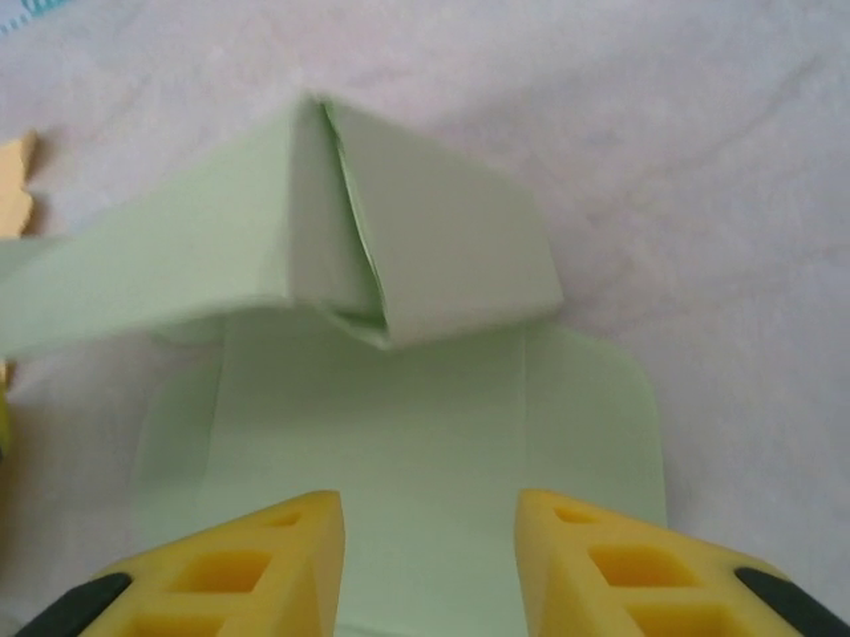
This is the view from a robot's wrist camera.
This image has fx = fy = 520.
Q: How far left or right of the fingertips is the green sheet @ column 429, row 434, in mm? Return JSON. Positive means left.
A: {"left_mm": -2}
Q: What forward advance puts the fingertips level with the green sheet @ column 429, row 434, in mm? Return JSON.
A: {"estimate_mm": 84}
